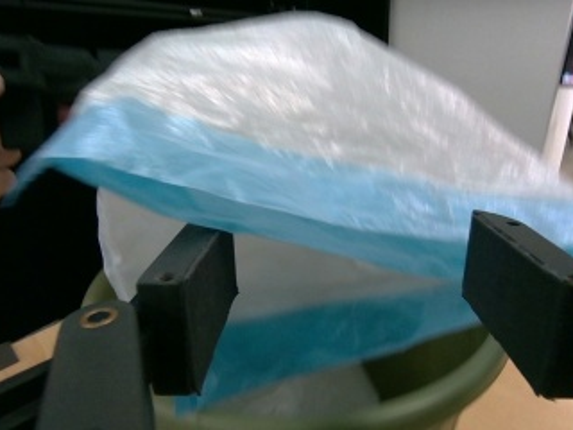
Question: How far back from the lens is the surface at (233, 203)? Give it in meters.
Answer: 0.123

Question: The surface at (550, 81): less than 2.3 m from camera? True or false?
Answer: true

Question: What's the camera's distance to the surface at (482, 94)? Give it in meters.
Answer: 1.634

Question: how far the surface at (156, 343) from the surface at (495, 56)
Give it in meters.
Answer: 1.864

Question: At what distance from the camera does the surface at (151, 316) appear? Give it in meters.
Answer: 0.083

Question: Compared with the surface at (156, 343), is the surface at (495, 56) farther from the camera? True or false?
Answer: true

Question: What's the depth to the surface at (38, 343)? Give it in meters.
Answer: 0.467

